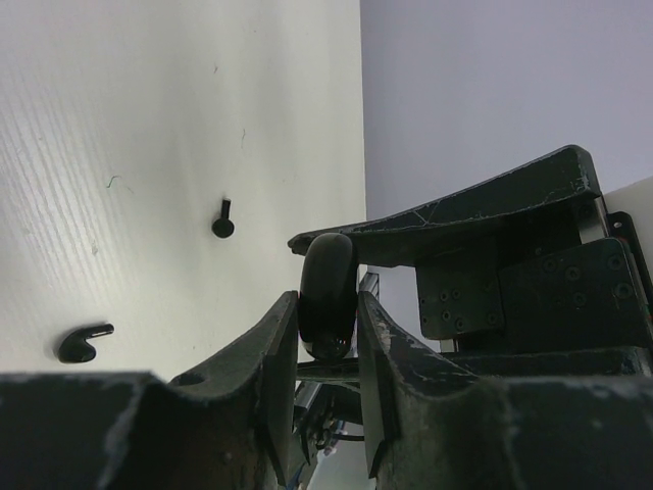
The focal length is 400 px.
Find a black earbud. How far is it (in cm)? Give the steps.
Position in the image: (76, 349)
Opposite edges: (83, 327), (88, 361)
Apparent size = √((88 − 83)² + (361 − 327)²) = 34 px
Real size ≈ 1.8 cm
Distance from the camera = focal length × real size ÷ apparent size = 400 × 1.8 ÷ 34 = 21.2 cm
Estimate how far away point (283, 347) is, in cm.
9.4
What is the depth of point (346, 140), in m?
0.586
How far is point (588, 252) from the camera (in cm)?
14.5
